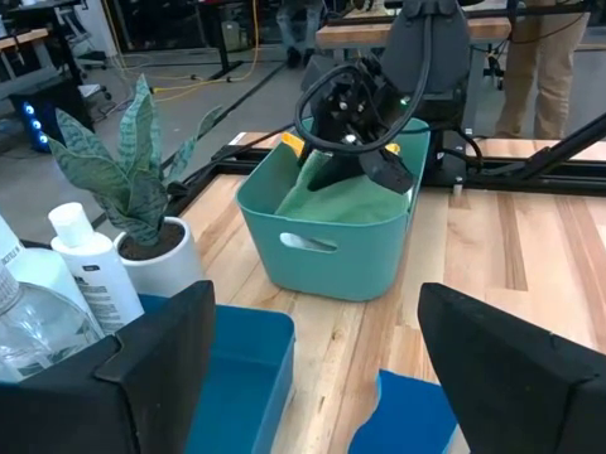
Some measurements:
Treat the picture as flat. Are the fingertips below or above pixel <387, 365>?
In the picture, the fingertips are above pixel <387, 365>.
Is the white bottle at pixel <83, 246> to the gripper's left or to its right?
Should be left.
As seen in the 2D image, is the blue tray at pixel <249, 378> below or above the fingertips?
The blue tray at pixel <249, 378> appears below the fingertips in the 2D image.
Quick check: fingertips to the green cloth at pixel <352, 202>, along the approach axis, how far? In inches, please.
Something like 13.3 inches.
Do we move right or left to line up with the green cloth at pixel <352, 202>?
Right for the green cloth at pixel <352, 202>.
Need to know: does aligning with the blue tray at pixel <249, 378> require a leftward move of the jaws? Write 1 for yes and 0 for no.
1
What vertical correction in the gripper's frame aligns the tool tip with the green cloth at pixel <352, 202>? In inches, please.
In the gripper's own frame, the vertical correction needed to align with the green cloth at pixel <352, 202> is 2.7 inches down.
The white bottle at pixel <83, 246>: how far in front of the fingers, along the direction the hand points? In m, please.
0.219 meters.
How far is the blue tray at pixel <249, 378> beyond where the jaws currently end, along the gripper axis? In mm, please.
Around 225 millimeters to go.
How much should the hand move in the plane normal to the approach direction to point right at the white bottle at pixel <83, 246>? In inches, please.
It's 7.0 inches to the left and 2.9 inches down in the gripper's frame.
